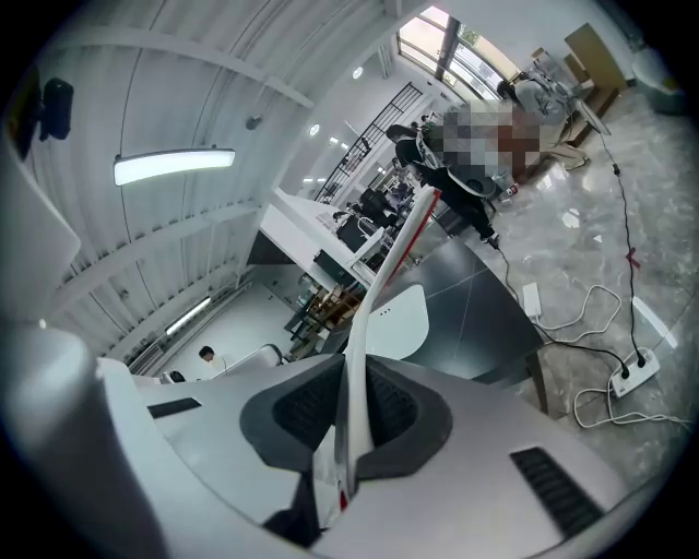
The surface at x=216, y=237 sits 245.9 cm from the camera.
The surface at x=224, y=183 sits 178.7 cm from the camera.
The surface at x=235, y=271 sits 360.2 cm from the camera.
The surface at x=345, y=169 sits 690.8 cm from the camera.
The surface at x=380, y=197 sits 289.0 cm from the camera.
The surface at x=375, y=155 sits 606.9 cm from the camera.
